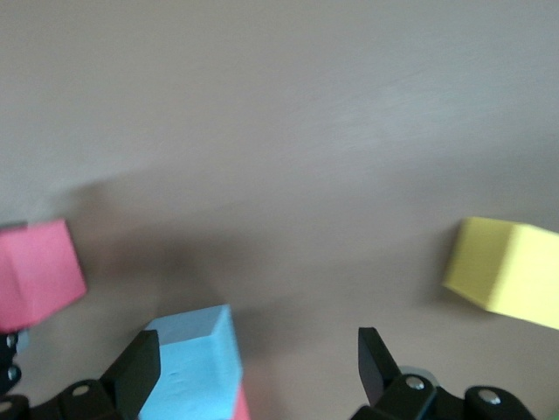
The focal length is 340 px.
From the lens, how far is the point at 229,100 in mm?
263

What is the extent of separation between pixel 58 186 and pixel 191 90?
0.129 m

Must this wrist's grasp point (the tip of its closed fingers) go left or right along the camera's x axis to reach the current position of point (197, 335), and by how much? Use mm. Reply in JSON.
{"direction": "left", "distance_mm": 43}

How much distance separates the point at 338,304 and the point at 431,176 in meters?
0.129

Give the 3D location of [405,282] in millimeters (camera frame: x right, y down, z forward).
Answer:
(102, 58, 278)

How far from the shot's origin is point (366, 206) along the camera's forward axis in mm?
272

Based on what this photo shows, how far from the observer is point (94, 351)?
27.2 centimetres

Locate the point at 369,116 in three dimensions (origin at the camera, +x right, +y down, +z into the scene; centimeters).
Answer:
(6.9, -7.5, 26.8)

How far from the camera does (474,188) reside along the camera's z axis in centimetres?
27.4

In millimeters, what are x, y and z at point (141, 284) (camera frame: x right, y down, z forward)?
(-111, 58, 268)

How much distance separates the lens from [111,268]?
0.267 meters

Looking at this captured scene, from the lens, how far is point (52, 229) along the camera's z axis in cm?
24.6

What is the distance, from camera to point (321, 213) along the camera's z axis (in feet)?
0.890

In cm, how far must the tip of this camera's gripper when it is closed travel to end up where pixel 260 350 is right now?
12.6

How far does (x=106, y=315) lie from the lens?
27.0 centimetres

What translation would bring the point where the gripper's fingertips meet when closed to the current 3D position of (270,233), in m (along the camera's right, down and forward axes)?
(0.002, -0.042, 0.107)

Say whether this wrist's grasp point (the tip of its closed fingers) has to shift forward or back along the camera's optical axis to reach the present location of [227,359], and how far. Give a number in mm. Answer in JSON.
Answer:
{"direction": "forward", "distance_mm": 74}

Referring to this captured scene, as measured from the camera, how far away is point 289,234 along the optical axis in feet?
0.890

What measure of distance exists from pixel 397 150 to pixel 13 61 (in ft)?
1.006

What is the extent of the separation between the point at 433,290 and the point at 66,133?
32.1cm

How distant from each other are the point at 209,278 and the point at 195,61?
6.70 inches

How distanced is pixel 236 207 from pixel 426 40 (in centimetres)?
20.0
